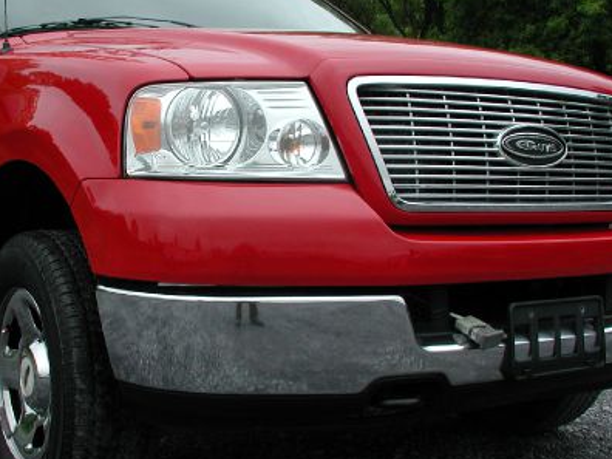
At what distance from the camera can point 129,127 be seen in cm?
211

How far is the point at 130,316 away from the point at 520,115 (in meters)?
1.09

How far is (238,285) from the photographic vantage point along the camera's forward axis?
1.96 meters

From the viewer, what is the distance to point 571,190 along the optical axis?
2.42m

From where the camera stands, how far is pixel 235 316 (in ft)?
6.39

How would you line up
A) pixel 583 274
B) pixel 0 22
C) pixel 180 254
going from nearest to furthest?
pixel 180 254 < pixel 583 274 < pixel 0 22

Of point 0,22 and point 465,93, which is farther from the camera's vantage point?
point 0,22

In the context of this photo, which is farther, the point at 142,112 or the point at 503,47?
the point at 503,47

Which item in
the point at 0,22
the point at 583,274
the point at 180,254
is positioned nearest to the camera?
the point at 180,254

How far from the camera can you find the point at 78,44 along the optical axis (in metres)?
2.62

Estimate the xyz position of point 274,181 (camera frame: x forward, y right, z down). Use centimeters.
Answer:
(203, -7, -11)

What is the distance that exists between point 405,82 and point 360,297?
54cm

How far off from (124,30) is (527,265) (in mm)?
1482

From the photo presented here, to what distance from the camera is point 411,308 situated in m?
2.14

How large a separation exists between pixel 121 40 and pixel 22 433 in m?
1.15

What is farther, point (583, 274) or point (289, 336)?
point (583, 274)

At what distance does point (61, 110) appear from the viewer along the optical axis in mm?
2307

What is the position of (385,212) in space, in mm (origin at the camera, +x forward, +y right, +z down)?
(2079, 178, -38)

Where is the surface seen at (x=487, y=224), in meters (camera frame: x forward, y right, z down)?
(2.24, 0.43, -0.01)

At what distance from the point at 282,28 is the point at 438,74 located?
121cm

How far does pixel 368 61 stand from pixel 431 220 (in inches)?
16.2

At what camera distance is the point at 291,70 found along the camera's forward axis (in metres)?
2.17

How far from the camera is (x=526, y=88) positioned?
237 centimetres
